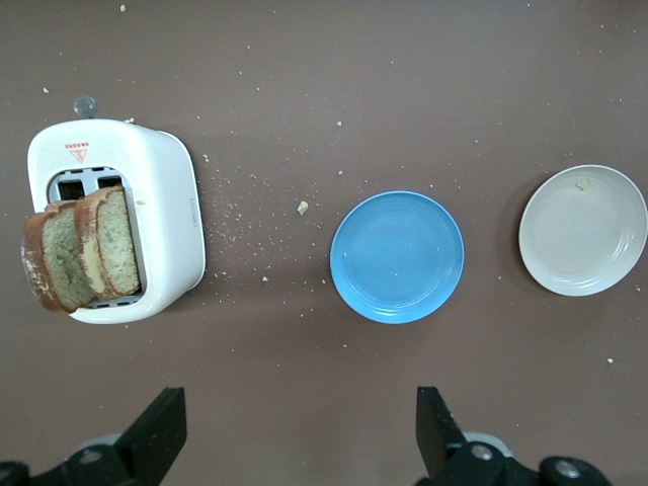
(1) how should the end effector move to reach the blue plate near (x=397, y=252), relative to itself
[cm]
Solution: 11.5 to the right, then 1.7 up, then 43.1 forward
